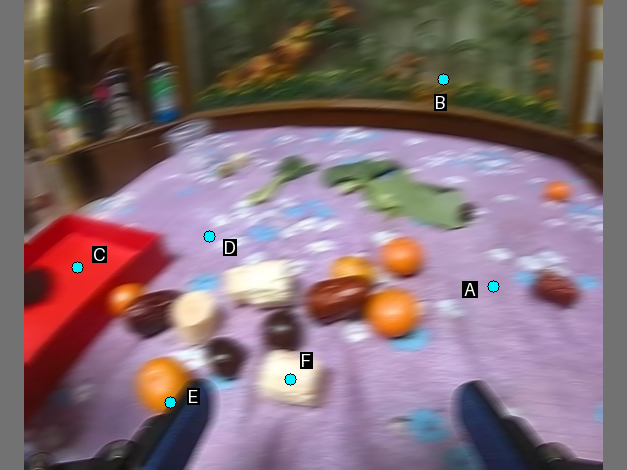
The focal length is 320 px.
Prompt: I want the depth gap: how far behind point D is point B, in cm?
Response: 83.6

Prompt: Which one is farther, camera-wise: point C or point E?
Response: point C

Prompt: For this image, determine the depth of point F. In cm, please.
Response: 16.2

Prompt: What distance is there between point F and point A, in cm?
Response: 19.0

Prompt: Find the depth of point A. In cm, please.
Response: 24.3

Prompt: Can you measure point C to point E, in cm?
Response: 27.1

